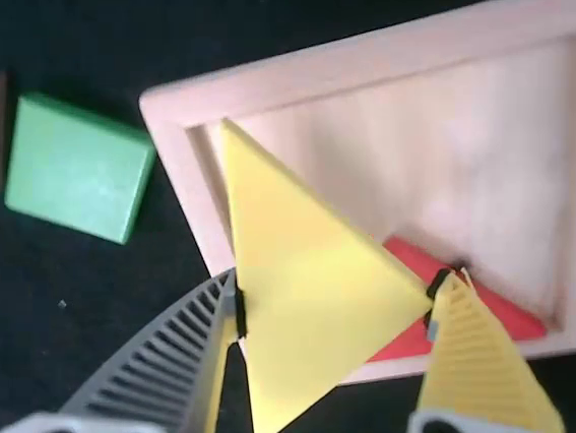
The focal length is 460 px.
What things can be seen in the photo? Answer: There is a yellow triangle held by gripper fingers, a green block, a red piece and a wooden tray.
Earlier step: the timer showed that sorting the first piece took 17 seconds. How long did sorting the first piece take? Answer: Sorting the first piece took 17 seconds.
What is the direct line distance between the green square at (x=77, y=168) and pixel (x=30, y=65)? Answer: Best guess: 3.1 cm.
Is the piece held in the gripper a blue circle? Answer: No, the gripper is holding a yellow triangle.
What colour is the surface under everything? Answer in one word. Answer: Black
